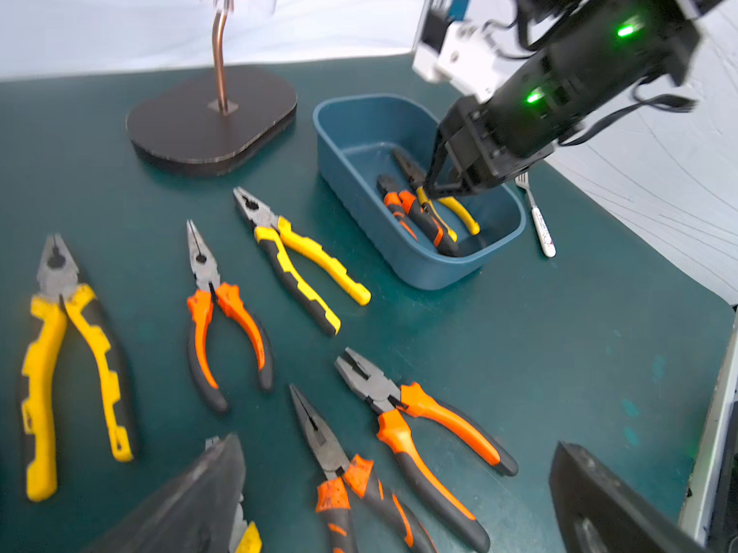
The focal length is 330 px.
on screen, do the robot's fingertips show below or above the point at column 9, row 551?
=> above
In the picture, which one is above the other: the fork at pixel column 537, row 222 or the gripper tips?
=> the fork at pixel column 537, row 222
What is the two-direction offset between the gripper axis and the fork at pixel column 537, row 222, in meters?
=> right by 0.196, down by 0.055
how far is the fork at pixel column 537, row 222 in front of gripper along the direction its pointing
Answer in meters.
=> 0.378
